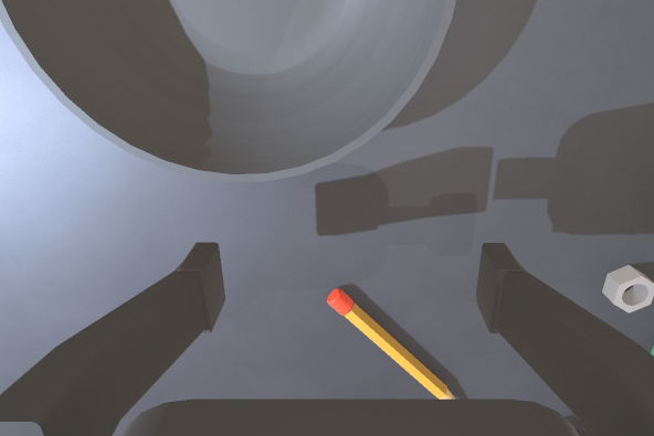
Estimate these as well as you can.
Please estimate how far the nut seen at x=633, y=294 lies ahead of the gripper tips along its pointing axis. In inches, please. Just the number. 1.7
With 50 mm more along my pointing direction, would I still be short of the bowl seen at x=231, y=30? Nope
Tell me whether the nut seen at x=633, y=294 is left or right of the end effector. right
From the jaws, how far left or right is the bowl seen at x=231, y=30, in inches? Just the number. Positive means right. -1.8
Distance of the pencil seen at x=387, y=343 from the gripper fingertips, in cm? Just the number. 7.6
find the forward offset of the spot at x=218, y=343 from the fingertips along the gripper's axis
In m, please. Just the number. 0.041
